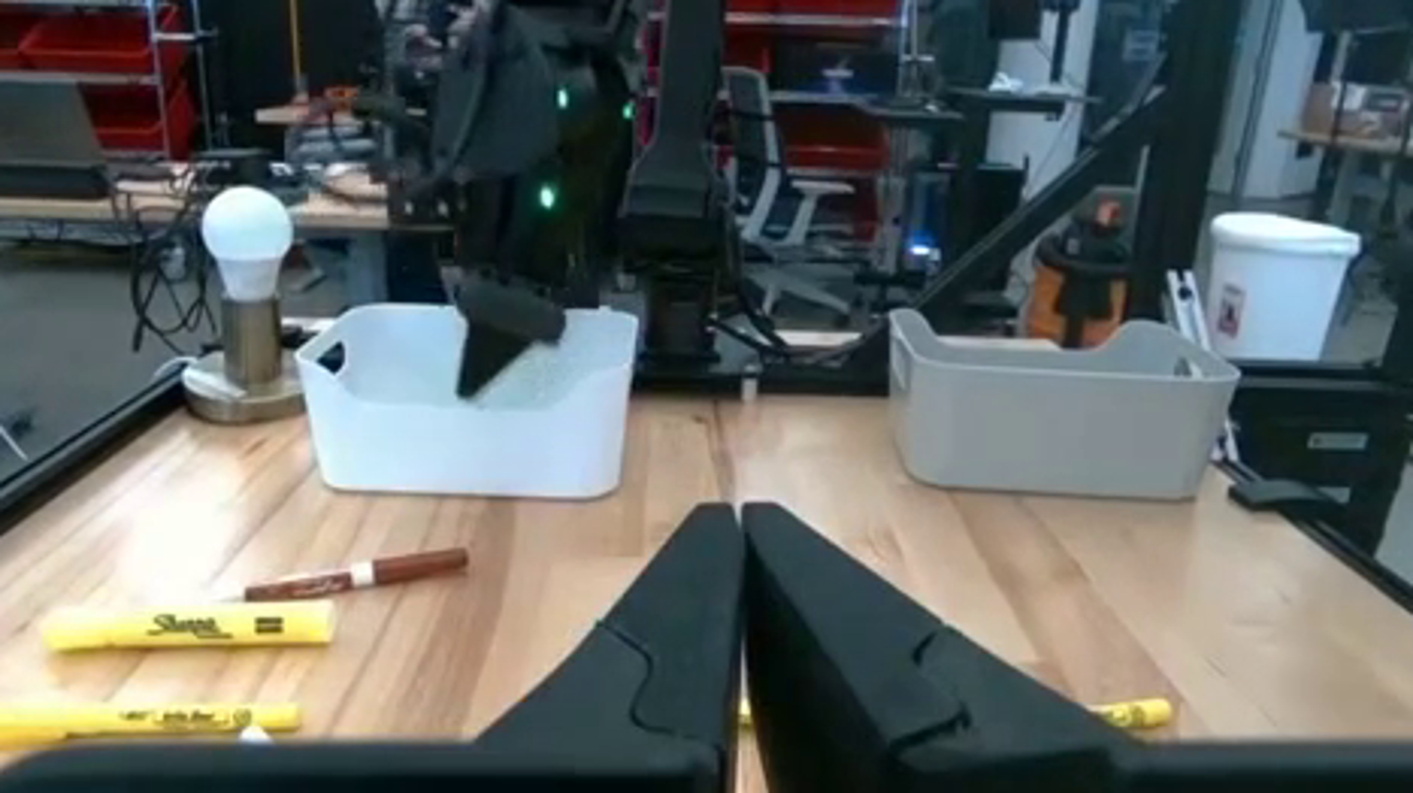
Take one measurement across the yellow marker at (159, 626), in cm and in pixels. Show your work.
Physical size ≈ 12.7 cm
Edges: (43, 631), (333, 621)
Size in pixels = √((333 - 43)² + (631 - 621)²) = 290 px
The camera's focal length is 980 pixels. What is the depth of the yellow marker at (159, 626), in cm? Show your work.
Distance from the camera = focal length · physical size / size in pixels = 980 · 12.7 / 290 = 42.9 cm
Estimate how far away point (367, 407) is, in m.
0.560
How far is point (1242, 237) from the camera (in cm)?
308.2
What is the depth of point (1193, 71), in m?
0.689
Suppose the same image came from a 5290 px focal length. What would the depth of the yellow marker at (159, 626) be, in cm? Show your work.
Distance from the camera = focal length · physical size / size in pixels = 5290 · 12.7 / 290 = 231.7 cm
